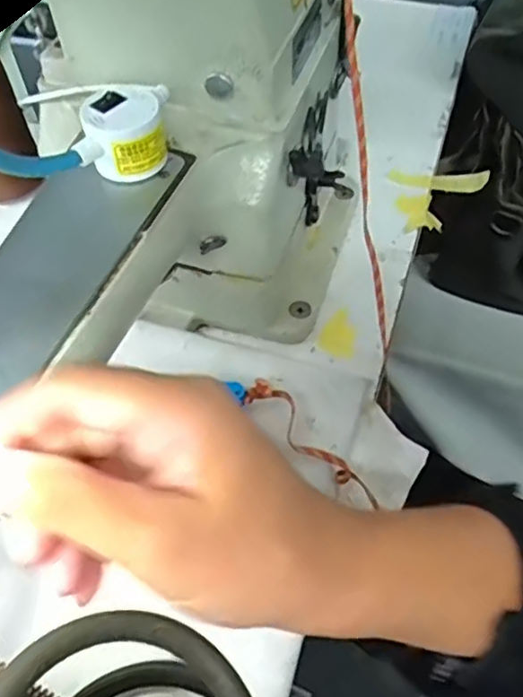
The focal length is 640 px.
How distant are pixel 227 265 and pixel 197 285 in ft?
0.106

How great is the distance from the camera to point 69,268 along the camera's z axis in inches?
11.25

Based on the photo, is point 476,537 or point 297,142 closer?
point 476,537

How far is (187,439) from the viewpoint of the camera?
0.715ft

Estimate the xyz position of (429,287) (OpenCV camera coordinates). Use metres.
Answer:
(0.189, -0.069, 0.716)

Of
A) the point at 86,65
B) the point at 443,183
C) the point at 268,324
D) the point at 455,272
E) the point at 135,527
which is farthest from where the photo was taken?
the point at 455,272

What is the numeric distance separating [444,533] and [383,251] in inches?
10.81

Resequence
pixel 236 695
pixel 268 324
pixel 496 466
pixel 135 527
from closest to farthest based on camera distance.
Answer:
pixel 135 527 < pixel 236 695 < pixel 268 324 < pixel 496 466

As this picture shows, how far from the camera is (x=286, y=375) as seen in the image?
403 mm

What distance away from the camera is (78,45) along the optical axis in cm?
32.5

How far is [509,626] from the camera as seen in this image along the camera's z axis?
0.252 metres

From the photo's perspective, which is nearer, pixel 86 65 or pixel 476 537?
pixel 476 537

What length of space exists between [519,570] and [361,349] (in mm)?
207

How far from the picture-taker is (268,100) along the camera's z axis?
313mm

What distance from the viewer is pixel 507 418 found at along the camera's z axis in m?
0.707

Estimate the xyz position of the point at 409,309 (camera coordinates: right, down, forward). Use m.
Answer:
(0.164, -0.044, 0.707)

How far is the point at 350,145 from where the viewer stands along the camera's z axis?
0.540 metres

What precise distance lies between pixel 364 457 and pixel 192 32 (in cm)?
25.5

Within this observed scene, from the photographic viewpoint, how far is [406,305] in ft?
2.326

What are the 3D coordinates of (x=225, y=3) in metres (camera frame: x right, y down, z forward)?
(-0.016, -0.156, 0.280)

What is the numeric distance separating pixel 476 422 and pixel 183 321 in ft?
1.381

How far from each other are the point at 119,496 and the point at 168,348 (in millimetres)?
207

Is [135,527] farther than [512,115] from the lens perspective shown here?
No
